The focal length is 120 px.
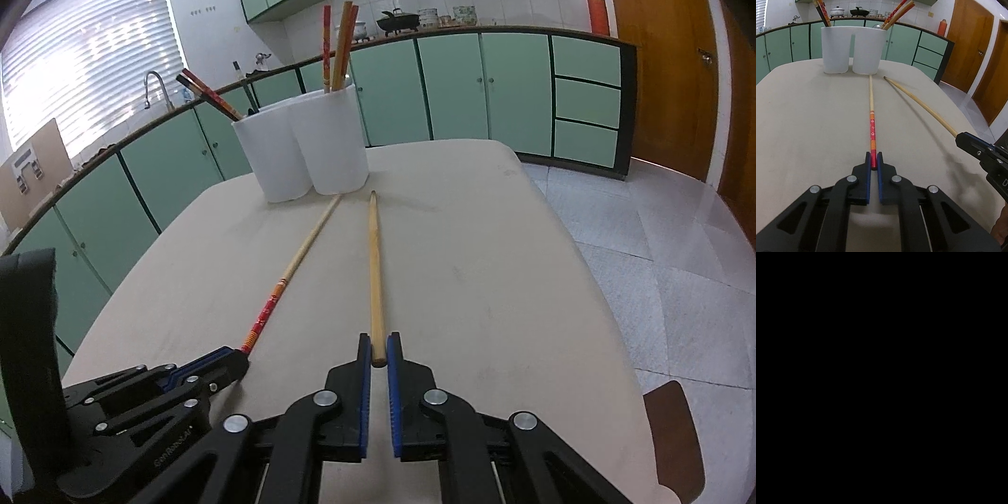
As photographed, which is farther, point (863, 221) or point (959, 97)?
point (959, 97)

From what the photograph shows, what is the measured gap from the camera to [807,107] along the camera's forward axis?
6.52 inches

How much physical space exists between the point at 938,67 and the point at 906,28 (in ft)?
2.27

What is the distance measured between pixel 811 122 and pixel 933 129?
0.19 metres

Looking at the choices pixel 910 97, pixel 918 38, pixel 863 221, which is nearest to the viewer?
pixel 863 221

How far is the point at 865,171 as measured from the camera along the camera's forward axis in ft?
0.29

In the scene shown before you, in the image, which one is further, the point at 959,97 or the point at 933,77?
the point at 959,97

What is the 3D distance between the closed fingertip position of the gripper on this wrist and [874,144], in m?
0.02

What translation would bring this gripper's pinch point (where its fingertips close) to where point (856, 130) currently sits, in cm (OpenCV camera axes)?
(-2.4, -3.0, 2.4)

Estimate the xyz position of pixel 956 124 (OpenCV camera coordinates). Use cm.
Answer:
(15.3, -0.3, 21.1)

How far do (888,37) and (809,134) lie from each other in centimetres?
161.4

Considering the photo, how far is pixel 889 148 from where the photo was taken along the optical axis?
145 mm

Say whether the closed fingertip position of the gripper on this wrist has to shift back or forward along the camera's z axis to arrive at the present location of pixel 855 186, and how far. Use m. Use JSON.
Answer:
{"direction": "back", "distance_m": 0.056}

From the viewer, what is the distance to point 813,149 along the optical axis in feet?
0.40

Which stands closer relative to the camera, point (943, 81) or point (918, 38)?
point (918, 38)

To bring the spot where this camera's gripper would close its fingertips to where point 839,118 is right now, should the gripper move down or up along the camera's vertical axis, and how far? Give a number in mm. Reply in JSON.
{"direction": "up", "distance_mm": 48}

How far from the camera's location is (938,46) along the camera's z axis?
3.865 ft

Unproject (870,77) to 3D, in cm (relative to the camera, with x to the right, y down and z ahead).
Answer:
(-2.6, -11.5, 26.6)

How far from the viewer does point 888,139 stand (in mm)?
154

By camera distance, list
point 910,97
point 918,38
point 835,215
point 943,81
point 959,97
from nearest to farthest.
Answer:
point 835,215
point 910,97
point 918,38
point 959,97
point 943,81

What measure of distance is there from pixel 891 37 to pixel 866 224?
5.566 ft

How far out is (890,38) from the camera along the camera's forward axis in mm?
1241

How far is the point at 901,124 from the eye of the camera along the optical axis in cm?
17.8

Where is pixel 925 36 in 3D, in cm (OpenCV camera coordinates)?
(57.6, -113.2, 113.0)

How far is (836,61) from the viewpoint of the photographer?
23.7 cm

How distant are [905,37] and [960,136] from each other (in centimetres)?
158.9

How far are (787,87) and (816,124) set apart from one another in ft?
0.53
